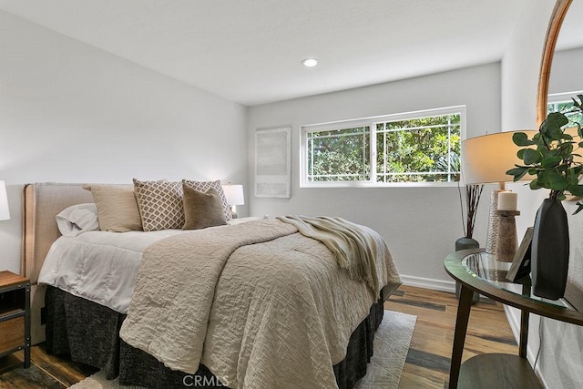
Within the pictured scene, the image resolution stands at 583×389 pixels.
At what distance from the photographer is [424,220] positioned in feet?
10.8

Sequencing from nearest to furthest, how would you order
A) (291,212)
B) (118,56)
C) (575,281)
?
1. (575,281)
2. (118,56)
3. (291,212)

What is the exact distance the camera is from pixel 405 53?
2.76 meters

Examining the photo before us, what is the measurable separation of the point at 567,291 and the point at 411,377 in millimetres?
1040

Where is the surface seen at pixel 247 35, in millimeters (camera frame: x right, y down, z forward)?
(-363, -1304, 2455)

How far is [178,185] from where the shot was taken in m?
2.59

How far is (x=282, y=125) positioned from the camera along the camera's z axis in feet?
13.9

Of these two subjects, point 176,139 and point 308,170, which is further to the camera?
point 308,170

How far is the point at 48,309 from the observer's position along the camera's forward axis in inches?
81.0

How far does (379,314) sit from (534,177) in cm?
138

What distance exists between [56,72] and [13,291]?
1.68m

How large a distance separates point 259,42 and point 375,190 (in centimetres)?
207

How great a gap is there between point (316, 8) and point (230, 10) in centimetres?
61

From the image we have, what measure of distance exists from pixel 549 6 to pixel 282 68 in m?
2.16

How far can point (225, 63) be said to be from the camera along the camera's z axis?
298cm

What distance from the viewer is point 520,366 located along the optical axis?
4.93 ft

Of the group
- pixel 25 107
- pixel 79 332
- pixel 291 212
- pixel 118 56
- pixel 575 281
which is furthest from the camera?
pixel 291 212

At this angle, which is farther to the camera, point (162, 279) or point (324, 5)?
point (324, 5)

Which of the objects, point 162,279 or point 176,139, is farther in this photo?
point 176,139

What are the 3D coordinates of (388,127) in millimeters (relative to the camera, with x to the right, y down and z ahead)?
(1176, -806, 3619)

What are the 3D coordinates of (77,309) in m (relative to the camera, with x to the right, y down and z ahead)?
(-1.34, 0.72, 1.87)

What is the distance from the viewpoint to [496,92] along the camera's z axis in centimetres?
300

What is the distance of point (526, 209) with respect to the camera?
1965 mm
